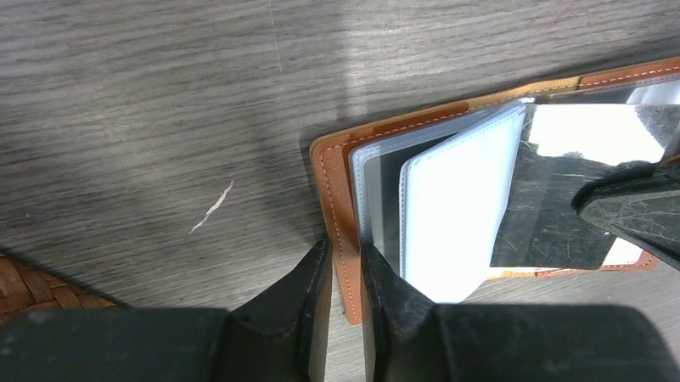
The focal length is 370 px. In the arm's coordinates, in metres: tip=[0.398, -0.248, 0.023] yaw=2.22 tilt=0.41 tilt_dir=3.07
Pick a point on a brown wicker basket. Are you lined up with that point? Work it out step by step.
Brown wicker basket: at (26, 289)
Where the gripper would land: (342, 248)
Offset right in the image ≈ -0.103 m
Offset up in the image ≈ 0.014 m (measured parallel to the ground, though from here the point appears below the landing spot)
Image right, in the arm's axes = (cos(yaw), sin(yaw)) = (cos(2.22), sin(2.22)) = (-0.605, 0.797)
Image up, in the arm's axes = (-sin(yaw), cos(yaw)) = (-0.797, -0.605)
Move = offset right × image right + offset up × image up = -0.103 × (-0.605, 0.797) + 0.014 × (-0.797, -0.605) = (0.051, -0.091) m
Target = tip + move = (0.398, -0.248) + (0.051, -0.091) = (0.449, -0.339) m
Distance to move = √(0.051² + (-0.091)²) = 0.104 m
Lined up (within 0.02 m)? 0.104 ≥ 0.02, so no
